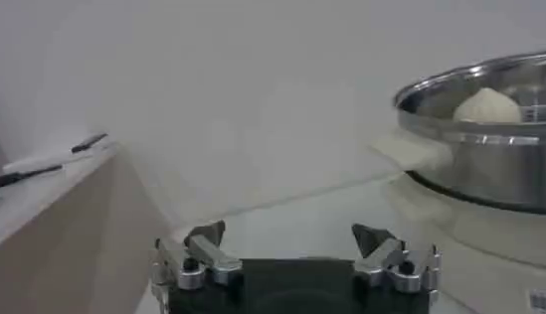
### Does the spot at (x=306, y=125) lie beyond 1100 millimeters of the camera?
No.

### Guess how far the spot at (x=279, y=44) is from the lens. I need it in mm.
601 millimeters.

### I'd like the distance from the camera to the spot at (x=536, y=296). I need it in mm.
291 millimeters.

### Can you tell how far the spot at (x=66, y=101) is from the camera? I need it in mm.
630 millimeters.

